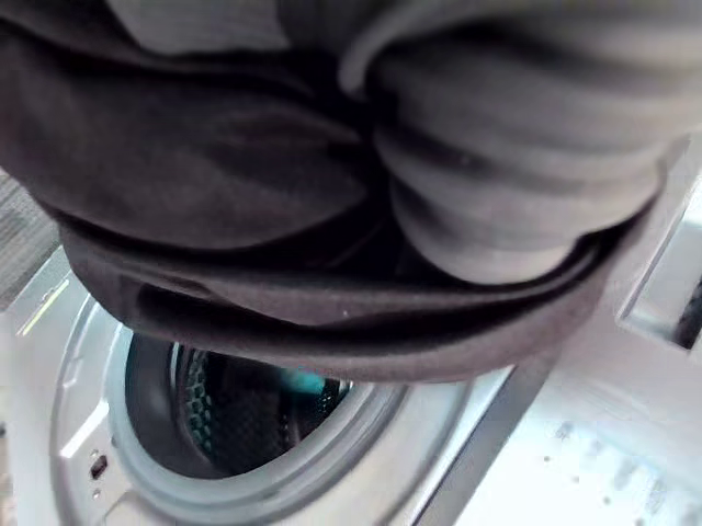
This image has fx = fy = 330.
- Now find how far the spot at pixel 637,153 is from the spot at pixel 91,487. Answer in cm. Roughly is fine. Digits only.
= 39
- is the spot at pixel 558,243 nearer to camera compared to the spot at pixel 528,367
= Yes
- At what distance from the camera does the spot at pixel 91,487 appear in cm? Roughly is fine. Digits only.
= 27
